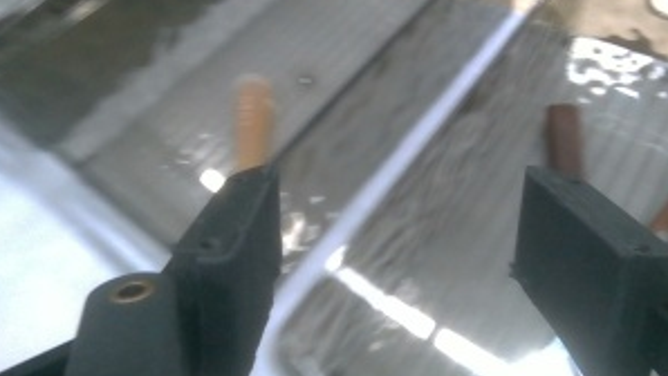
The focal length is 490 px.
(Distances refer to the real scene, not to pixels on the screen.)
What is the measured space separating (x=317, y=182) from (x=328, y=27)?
155 millimetres

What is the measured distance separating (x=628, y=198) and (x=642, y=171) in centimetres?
1.9

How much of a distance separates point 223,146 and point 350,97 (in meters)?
0.11

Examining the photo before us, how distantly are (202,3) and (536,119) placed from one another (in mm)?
213

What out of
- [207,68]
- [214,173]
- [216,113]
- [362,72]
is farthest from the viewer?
[207,68]

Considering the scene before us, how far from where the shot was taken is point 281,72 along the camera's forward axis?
308mm

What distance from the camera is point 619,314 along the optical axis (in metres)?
0.07

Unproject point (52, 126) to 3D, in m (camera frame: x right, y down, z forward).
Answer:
(-0.151, -0.033, 0.267)

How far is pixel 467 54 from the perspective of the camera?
282 mm

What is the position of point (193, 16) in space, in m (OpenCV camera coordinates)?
(-0.087, -0.107, 0.302)

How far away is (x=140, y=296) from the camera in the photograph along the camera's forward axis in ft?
0.22

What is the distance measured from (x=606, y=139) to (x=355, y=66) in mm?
150

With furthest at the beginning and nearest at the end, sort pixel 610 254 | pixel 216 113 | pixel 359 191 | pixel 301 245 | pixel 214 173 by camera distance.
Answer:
pixel 216 113, pixel 214 173, pixel 359 191, pixel 301 245, pixel 610 254

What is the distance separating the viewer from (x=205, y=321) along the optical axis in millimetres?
71

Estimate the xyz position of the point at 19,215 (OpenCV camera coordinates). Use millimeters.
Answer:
(-177, 16, 282)

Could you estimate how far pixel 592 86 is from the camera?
0.27 metres

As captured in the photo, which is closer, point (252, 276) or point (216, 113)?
point (252, 276)

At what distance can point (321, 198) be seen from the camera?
224 mm

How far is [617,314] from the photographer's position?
7.0cm

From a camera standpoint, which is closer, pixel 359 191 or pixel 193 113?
pixel 359 191

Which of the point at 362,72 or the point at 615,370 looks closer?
the point at 615,370

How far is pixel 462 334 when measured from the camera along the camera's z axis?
21.1 centimetres

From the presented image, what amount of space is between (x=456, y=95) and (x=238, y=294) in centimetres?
23.4
